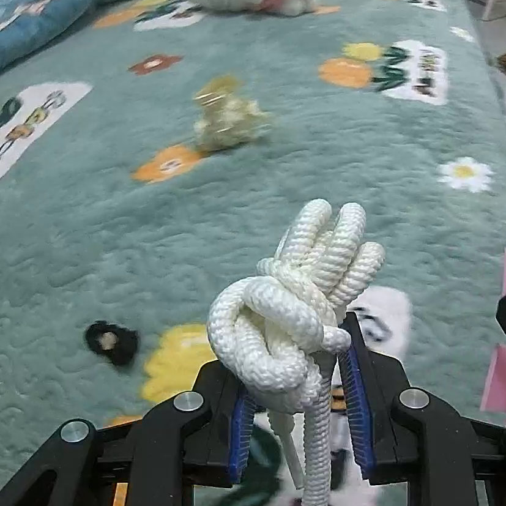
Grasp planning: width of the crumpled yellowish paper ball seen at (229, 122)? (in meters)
0.075 m
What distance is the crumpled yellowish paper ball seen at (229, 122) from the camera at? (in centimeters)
36.8 cm
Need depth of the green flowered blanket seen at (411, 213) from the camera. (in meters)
0.356 m
